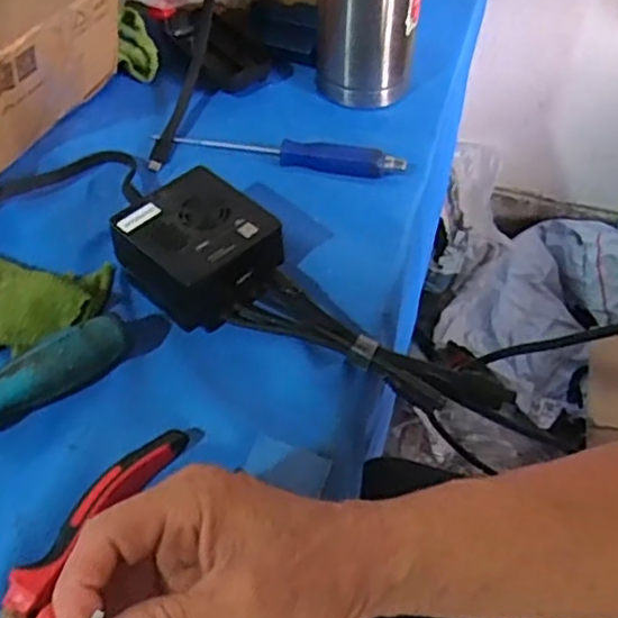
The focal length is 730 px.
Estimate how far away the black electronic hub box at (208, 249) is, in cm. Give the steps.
Edges: (118, 212), (225, 321)
Real span across the view ≈ 9.3 cm
Span in the image = √((225 - 118)² + (321 - 212)²) = 153 px
Distance from the camera = focal length × real span / span in the image = 730 × 9.3 / 153 = 44.4 cm
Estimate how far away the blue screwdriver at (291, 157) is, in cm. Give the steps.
Edges: (174, 140), (407, 169)
Real span across the view ≈ 17.2 cm
Span in the image = √((407 - 174)² + (169 - 140)²) = 235 px
Distance from the camera = focal length × real span / span in the image = 730 × 17.2 / 235 = 53.4 cm
